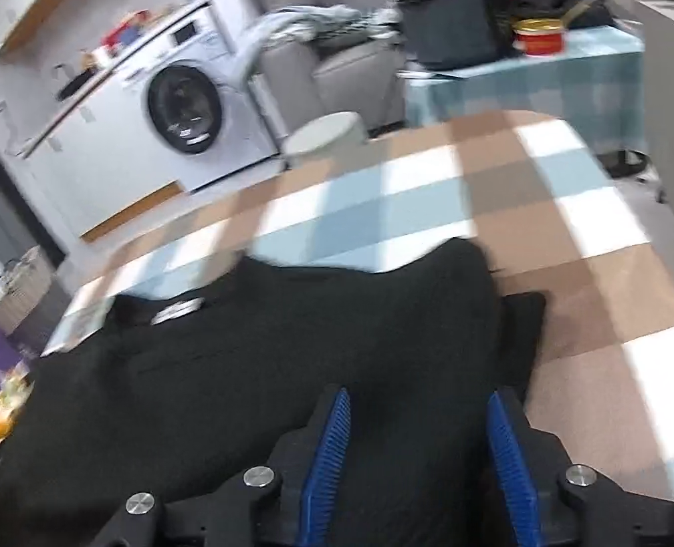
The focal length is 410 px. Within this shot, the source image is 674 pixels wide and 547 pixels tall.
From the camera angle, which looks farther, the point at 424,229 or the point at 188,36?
the point at 188,36

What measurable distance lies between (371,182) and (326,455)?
1.090ft

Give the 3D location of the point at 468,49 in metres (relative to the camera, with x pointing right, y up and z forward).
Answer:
(0.293, 0.554, 0.862)

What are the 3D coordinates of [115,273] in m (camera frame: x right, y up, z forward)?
(-0.328, 0.005, 0.542)

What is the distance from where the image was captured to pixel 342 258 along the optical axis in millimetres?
319

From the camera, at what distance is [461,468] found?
14.2 centimetres

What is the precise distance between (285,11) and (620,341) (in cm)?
192.7

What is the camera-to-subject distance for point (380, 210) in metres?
0.349

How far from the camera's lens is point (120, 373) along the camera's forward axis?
11.91 inches

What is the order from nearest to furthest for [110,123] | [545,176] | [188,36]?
1. [545,176]
2. [188,36]
3. [110,123]

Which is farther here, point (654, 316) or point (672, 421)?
point (654, 316)

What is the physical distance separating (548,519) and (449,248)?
0.193 m

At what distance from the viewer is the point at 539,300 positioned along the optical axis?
0.199 meters

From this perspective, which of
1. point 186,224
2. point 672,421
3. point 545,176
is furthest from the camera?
point 186,224

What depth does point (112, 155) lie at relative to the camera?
2.547m

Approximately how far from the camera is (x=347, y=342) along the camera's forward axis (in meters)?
0.223

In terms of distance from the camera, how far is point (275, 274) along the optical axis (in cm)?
31.1

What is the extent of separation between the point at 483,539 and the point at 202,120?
239.0 centimetres

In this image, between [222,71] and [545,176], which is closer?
[545,176]

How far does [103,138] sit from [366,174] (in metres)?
2.802

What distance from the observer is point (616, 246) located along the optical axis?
21.0cm

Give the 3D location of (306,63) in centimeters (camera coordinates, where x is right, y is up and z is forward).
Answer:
(-17.0, 92.8, 165.8)

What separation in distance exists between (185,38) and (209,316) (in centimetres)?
213.1
